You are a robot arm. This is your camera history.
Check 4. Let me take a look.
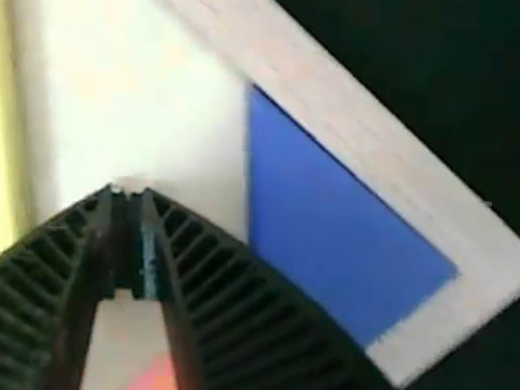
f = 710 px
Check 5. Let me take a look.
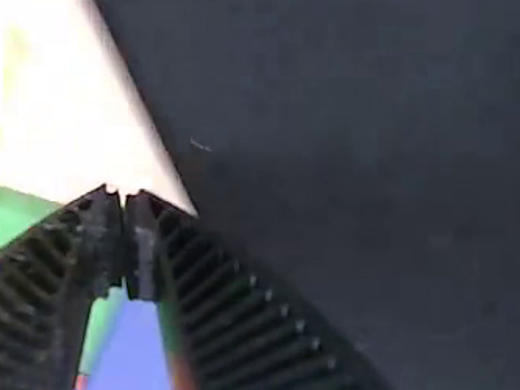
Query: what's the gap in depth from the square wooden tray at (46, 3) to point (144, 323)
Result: 0.030 meters
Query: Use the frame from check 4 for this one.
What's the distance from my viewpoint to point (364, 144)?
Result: 0.127 meters
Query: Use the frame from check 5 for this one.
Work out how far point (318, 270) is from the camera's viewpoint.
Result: 0.166 meters
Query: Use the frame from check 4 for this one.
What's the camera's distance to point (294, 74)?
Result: 0.121 meters
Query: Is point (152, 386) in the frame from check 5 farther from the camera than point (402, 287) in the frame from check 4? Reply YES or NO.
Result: YES
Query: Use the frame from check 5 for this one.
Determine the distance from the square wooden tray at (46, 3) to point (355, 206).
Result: 0.078 meters
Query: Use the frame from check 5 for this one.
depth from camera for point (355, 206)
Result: 0.159 meters
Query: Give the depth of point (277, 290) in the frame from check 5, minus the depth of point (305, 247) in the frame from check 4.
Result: -0.029 meters
